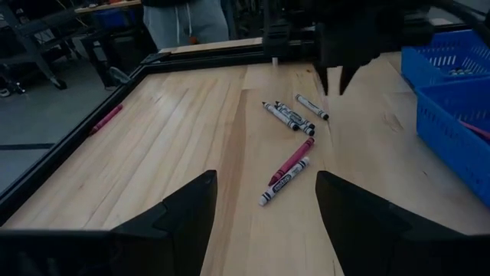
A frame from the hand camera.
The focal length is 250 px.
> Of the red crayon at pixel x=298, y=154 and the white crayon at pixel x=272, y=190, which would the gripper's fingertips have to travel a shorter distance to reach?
the white crayon
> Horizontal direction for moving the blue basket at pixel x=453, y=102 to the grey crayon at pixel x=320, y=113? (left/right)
left
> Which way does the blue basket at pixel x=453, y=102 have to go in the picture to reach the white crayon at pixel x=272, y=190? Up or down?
down
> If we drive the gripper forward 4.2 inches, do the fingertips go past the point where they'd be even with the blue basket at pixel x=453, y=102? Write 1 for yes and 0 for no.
0
